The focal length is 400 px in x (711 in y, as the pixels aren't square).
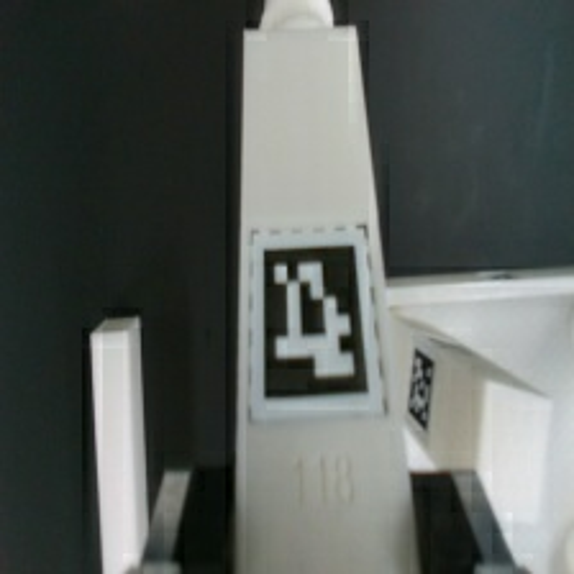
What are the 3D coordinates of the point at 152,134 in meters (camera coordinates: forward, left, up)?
(0.254, 0.087, 0.052)

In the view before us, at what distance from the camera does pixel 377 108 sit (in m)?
0.273

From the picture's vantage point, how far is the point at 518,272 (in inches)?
11.67

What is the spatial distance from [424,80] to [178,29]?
163 mm

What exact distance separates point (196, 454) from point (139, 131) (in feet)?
0.402

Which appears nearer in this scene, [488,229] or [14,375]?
[14,375]

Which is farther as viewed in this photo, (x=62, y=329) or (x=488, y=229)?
(x=488, y=229)

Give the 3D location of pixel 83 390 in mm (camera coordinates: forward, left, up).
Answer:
(258, 132, -39)

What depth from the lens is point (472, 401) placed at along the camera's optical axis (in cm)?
16.9

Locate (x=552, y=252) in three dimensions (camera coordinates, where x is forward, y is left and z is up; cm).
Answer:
(29.9, -19.2, 1.2)

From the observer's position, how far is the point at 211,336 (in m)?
0.267

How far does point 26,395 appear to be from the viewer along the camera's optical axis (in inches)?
9.95

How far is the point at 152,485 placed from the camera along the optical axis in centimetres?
26.7

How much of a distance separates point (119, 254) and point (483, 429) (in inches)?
8.32

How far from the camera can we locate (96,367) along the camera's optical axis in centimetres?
22.8

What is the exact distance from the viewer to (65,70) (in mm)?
245

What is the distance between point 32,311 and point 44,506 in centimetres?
7.0

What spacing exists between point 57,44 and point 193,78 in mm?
80

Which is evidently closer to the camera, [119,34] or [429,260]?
[119,34]

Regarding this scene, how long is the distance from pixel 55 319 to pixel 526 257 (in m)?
0.322

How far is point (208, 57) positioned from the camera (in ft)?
0.839
